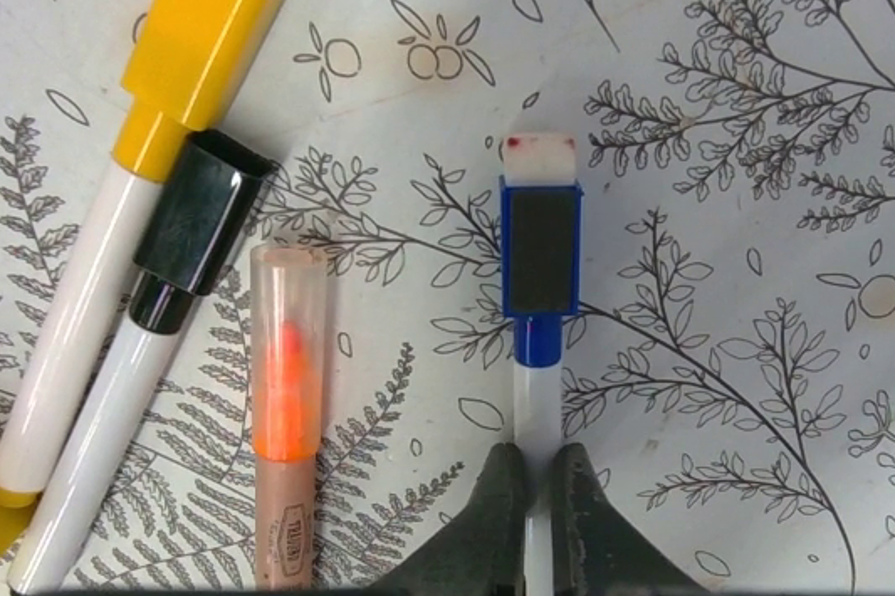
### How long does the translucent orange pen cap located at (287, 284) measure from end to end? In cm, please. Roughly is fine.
4

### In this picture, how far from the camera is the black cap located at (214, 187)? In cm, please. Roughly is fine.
11

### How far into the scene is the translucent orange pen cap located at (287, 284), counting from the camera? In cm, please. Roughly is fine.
12

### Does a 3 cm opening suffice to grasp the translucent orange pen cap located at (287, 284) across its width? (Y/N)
Y

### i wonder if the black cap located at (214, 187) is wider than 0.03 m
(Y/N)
N

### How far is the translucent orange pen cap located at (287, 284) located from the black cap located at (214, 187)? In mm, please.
20

